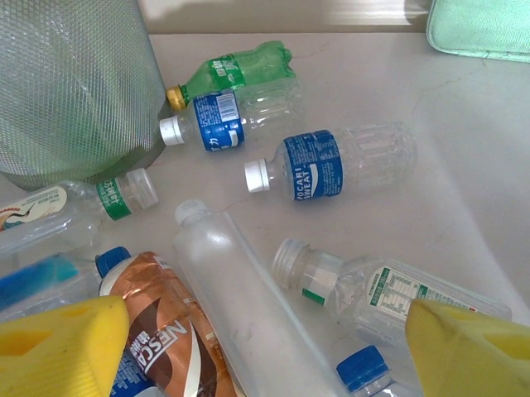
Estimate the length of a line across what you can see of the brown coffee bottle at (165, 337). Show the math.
Physical size ≈ 5.7 cm
Opposite edges: (130, 354), (206, 318)
Apparent size = √((206 − 130)² + (354 − 318)²) = 84 px
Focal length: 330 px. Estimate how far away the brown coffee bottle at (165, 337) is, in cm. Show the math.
Depth = focal length × physical size ÷ apparent size = 330 × 5.7 ÷ 84 = 22.4 cm
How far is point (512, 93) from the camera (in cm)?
39.7
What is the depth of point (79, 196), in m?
0.301
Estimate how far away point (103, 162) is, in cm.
33.6
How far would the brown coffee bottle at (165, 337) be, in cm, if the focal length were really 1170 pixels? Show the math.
Depth = focal length × physical size ÷ apparent size = 1170 × 5.7 ÷ 84 = 79.4 cm
